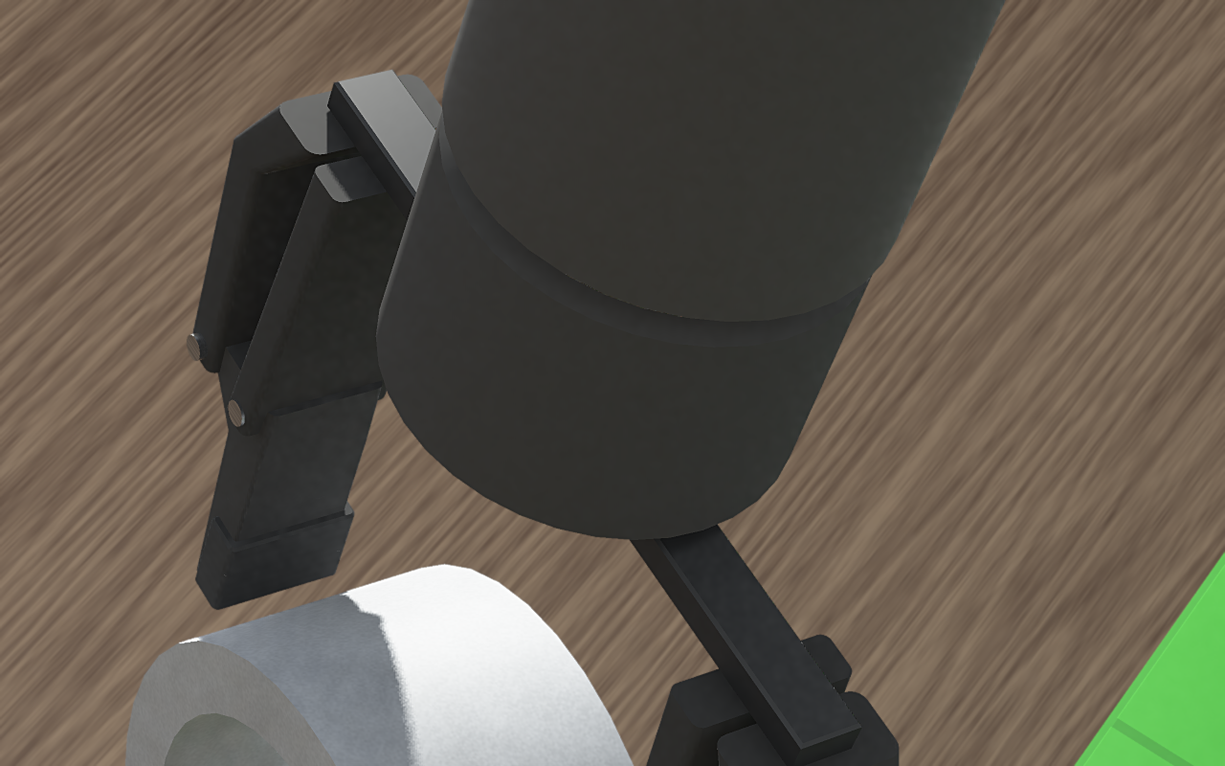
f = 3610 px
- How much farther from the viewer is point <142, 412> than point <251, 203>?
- approximately 1.12 metres
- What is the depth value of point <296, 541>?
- approximately 0.61 metres
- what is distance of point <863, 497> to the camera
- approximately 1.72 metres
